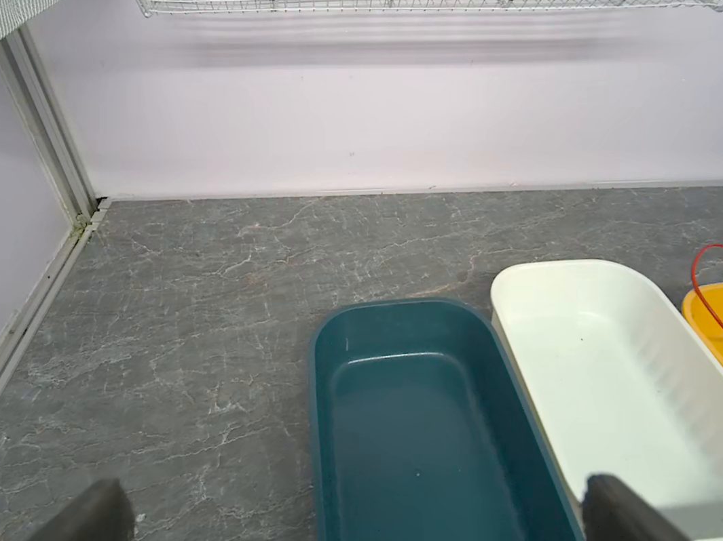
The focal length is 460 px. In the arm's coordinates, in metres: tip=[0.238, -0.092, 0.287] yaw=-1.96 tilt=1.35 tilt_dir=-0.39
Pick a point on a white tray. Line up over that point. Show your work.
White tray: pixel (643, 410)
Spot straight below the gripper: below the image
Error right in the image ≈ 0.277 m
Error up in the image ≈ 0.191 m
Image right, in the arm's axes = (cos(yaw), sin(yaw)) = (cos(-1.96), sin(-1.96)) = (-0.379, -0.925)
Image up, in the arm's axes = (-sin(yaw), cos(yaw)) = (0.925, -0.379)
Move = error right × image right + error up × image up = 0.277 × (-0.379, -0.925) + 0.191 × (0.925, -0.379) = (0.072, -0.329) m
Goal = tip + move = (0.238, -0.092) + (0.072, -0.329) = (0.310, -0.421) m
Length of the move = √(0.072² + (-0.329)²) = 0.337 m
Lined up before the move (within 0.02 m)? 0.337 ≥ 0.02, so no
